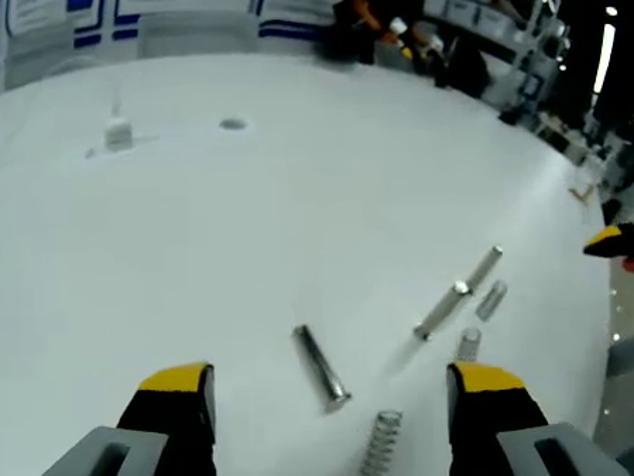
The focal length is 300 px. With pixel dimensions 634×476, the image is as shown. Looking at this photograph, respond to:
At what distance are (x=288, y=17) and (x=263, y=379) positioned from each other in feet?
8.013

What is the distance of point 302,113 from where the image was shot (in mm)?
501

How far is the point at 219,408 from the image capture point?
0.148 metres

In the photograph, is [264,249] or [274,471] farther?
[264,249]

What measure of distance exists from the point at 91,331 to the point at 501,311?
1.150 feet

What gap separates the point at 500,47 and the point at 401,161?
2366 millimetres

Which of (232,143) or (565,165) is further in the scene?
(565,165)

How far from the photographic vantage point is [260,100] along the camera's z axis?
51.1cm

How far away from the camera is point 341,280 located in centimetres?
24.3

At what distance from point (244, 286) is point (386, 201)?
0.203 metres

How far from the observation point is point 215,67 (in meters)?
0.663

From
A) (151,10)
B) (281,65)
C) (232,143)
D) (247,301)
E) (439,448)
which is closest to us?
(439,448)

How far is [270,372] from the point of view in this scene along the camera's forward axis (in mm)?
173

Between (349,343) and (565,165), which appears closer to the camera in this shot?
(349,343)

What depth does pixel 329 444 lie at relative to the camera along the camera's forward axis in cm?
14.5

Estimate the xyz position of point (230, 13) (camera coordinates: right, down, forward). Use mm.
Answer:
(-289, -725, 746)

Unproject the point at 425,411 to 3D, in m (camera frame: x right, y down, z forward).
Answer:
(0.072, 0.118, 0.169)

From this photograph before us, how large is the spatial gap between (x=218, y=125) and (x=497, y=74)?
2.361m

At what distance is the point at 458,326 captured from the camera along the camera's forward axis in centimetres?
22.9

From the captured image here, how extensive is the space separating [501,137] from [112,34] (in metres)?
2.116

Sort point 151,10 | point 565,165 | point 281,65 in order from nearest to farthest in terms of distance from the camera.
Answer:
point 281,65 < point 565,165 < point 151,10

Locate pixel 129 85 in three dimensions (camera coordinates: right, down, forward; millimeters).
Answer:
(-400, -316, 482)

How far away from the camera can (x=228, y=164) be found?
1.078 feet
